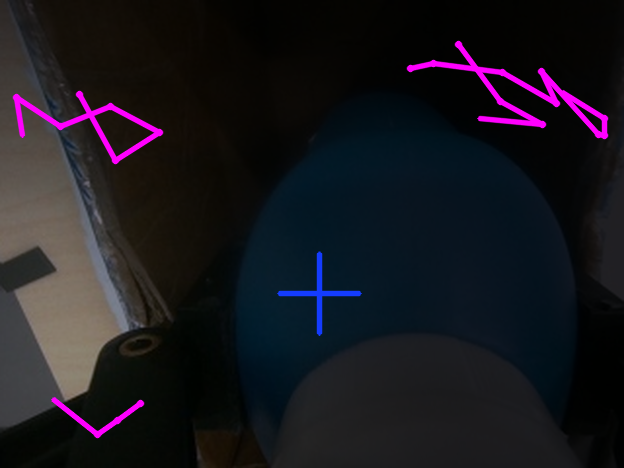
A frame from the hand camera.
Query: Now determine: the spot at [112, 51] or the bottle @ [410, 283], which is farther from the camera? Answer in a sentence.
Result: My answer is the spot at [112, 51].
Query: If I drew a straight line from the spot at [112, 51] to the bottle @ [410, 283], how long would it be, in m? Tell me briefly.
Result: Best guess: 0.078 metres.
